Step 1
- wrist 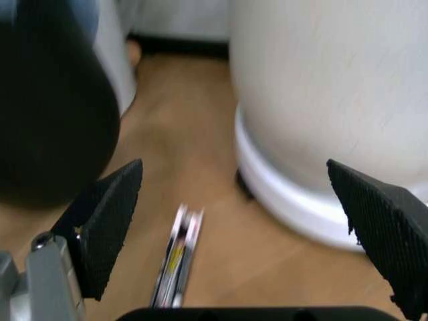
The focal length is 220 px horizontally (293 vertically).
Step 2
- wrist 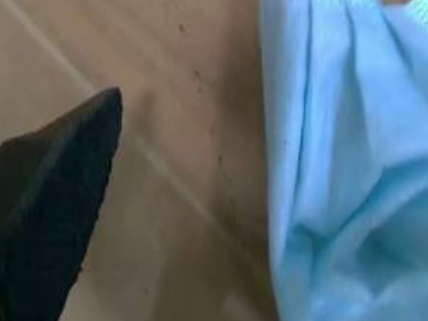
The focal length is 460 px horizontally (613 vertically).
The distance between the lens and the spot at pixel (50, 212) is 0.09 meters.
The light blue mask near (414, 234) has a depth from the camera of 0.12 meters.
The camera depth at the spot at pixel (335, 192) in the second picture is 0.12 meters.
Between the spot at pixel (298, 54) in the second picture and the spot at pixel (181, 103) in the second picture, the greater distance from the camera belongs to the spot at pixel (181, 103) in the second picture.
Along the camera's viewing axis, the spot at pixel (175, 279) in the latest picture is 0.17 meters out.
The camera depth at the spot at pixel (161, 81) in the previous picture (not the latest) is 0.85 meters.
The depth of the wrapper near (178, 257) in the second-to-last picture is 0.40 meters.
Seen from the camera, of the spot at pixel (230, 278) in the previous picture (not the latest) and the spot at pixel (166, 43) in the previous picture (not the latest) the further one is the spot at pixel (166, 43) in the previous picture (not the latest).
